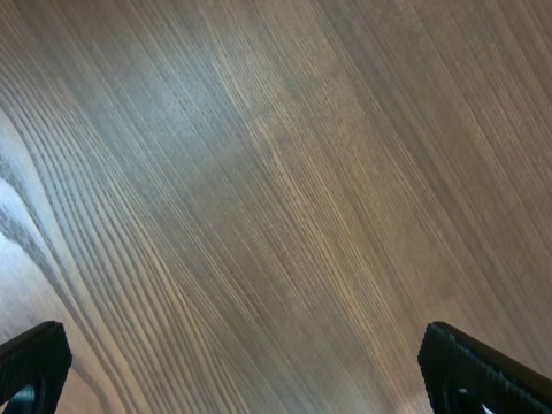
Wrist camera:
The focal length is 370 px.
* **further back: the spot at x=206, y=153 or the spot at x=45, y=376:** the spot at x=206, y=153
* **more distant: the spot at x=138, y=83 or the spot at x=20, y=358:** the spot at x=138, y=83
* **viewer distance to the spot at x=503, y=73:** 361 millimeters
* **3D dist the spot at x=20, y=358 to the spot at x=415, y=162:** 338 millimeters
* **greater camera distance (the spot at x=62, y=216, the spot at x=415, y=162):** the spot at x=415, y=162
